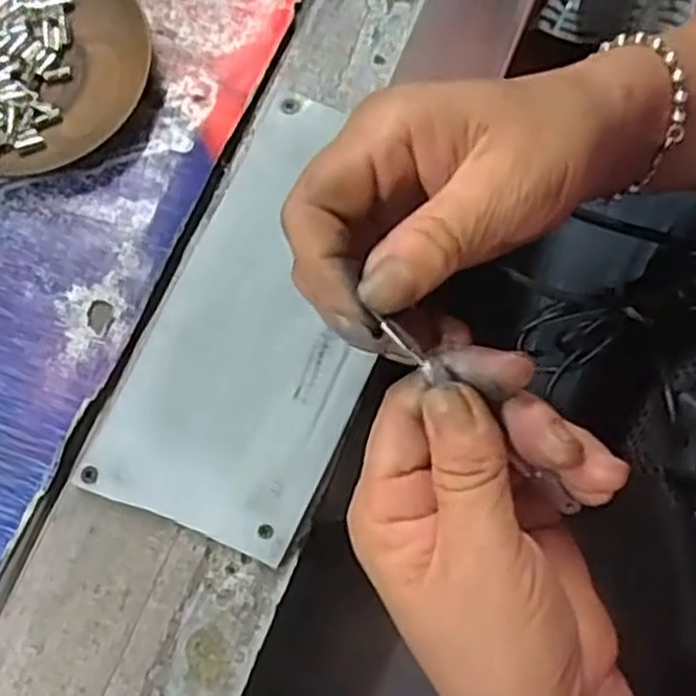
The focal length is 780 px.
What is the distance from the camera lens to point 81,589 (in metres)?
0.315

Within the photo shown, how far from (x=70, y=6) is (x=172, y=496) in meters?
0.241

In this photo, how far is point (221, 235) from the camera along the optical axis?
1.163 feet

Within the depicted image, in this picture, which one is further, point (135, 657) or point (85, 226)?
point (85, 226)

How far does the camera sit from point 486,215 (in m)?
0.234

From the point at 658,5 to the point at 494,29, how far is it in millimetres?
745

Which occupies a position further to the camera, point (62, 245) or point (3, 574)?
point (62, 245)

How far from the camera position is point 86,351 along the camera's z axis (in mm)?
339

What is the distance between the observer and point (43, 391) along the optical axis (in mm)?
334

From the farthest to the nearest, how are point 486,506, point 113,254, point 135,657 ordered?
point 113,254
point 135,657
point 486,506

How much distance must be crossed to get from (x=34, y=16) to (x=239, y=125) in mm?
113

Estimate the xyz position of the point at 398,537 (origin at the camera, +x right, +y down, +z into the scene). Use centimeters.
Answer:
(1.5, 5.7, 23.6)

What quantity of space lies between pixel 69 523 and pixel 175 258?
12.4 cm

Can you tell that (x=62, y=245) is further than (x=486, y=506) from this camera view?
Yes

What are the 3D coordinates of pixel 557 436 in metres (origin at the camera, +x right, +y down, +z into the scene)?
(0.060, 0.026, 0.228)

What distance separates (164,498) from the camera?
0.318 m

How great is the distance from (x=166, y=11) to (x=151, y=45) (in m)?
0.022

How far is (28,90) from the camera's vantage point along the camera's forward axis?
362mm

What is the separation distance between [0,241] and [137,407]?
10.5 centimetres

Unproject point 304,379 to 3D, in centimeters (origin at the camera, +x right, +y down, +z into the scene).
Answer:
(-1.9, 1.4, 33.4)

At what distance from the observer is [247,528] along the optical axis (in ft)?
1.034

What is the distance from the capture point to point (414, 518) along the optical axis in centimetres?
23.9

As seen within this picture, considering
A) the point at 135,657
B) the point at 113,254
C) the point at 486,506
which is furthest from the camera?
the point at 113,254
